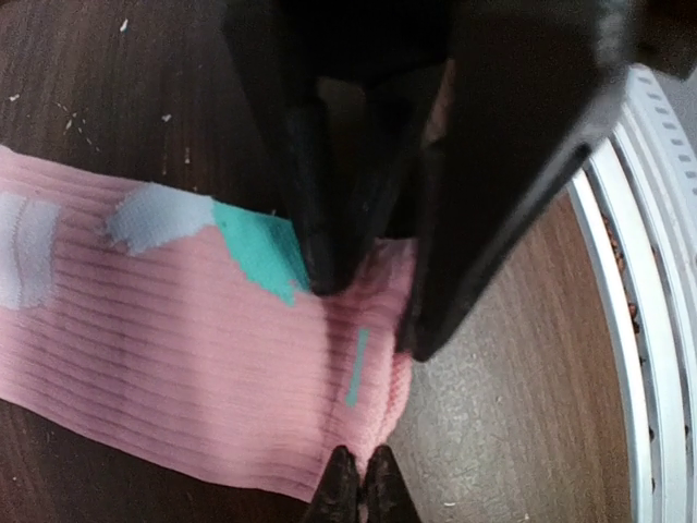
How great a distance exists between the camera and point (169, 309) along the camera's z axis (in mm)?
101

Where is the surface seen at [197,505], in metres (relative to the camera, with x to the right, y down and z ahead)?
(-0.052, 0.075, 0.094)

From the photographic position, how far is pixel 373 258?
114 mm

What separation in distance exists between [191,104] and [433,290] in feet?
0.391

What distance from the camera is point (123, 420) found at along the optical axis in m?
0.093

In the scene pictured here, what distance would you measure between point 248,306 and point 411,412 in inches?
2.37

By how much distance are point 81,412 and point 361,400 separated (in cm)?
9.3

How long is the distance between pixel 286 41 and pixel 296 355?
0.082 metres

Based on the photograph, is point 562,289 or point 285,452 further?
point 562,289

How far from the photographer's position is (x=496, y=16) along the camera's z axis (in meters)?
0.034

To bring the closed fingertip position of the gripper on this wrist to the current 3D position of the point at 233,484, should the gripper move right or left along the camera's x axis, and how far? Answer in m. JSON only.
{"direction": "left", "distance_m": 0.040}

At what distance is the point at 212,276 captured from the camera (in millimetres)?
106

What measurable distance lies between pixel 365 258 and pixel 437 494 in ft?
0.268

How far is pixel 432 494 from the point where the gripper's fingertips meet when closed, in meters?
0.033

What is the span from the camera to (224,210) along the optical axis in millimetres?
112

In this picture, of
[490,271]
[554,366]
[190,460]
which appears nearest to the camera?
[490,271]

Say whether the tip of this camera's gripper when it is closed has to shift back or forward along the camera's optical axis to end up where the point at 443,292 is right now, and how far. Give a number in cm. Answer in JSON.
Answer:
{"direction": "back", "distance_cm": 2.5}

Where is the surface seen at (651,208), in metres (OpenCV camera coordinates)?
(0.148, -0.032, 0.142)

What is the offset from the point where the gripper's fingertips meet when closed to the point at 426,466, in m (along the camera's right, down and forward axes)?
(0.021, 0.010, 0.013)

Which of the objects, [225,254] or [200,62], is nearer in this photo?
[225,254]

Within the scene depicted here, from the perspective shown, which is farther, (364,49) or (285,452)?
(285,452)

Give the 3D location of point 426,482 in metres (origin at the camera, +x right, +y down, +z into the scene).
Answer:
(0.022, 0.068, 0.105)

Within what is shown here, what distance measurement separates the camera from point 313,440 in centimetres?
9.9

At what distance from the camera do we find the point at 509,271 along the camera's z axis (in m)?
0.125

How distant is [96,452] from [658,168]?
28.4 centimetres

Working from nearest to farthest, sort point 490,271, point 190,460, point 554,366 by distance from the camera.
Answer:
point 490,271, point 190,460, point 554,366

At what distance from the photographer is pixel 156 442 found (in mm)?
94
